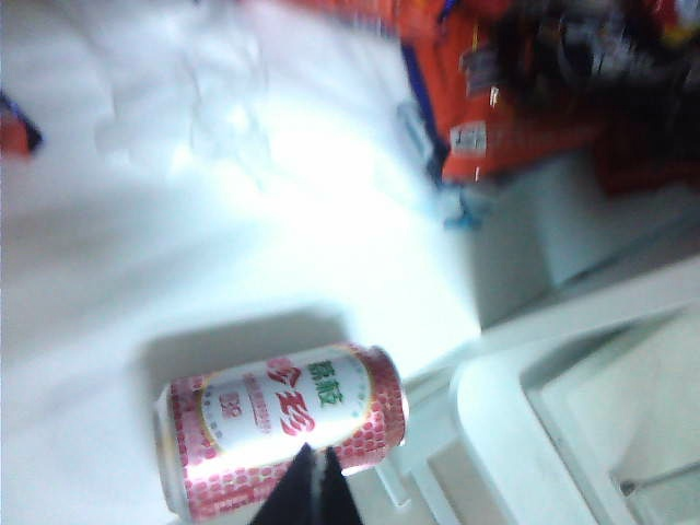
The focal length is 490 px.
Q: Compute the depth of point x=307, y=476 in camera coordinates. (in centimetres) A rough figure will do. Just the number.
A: 9
